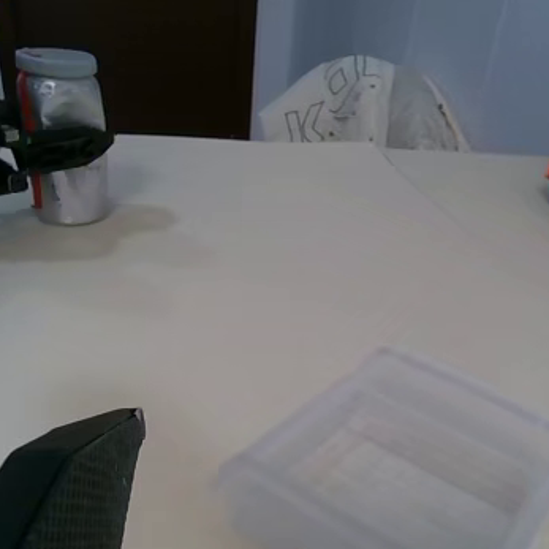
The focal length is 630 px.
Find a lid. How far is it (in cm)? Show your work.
Position in the image: (54, 62)
Opposite edges: (16, 62), (95, 62)
Size in pixels = 95 - 16 = 79 px
Actual size ≈ 4.8 cm
Depth = focal length * actual size / size in pixels = 630 * 4.8 / 79 = 38.3 cm
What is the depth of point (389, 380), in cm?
33.0
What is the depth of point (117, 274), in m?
0.399
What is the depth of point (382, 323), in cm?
38.1
